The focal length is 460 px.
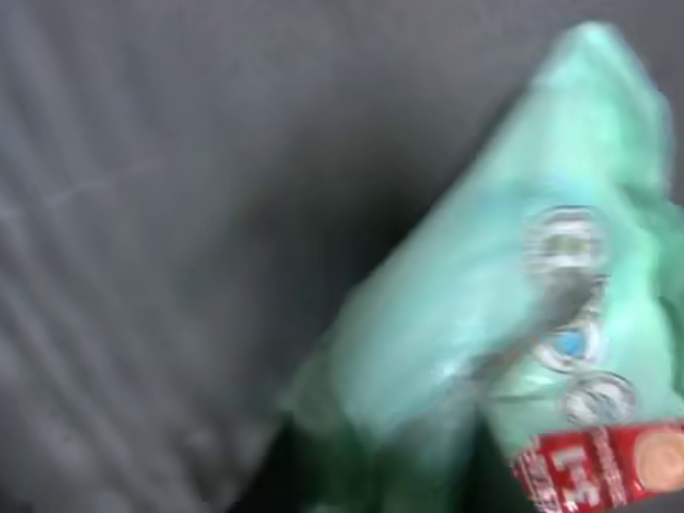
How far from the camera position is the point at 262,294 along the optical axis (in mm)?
116

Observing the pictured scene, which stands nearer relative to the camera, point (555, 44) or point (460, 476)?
point (460, 476)

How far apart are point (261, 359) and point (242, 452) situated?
0.03 meters

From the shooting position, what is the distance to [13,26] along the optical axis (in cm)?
9.6

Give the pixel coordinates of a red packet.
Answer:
[670, 449]

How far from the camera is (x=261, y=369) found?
123 millimetres

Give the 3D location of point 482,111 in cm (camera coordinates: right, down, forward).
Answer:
(3.0, -3.1, 9.7)

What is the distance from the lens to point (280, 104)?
0.10 meters

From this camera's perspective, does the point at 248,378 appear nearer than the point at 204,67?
No

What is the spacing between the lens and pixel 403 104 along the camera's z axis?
9.8cm

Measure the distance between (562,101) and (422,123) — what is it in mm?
29

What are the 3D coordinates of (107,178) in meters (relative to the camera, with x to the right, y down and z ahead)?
(-0.051, -0.017, 0.107)

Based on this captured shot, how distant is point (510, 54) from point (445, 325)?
2.29 inches

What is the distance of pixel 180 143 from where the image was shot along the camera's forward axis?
10.4 centimetres

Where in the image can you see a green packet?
(500, 328)

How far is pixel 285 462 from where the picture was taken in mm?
68

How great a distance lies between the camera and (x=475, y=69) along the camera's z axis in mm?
95

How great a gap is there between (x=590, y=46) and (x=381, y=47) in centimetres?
4.3

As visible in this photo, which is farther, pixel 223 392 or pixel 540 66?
pixel 223 392
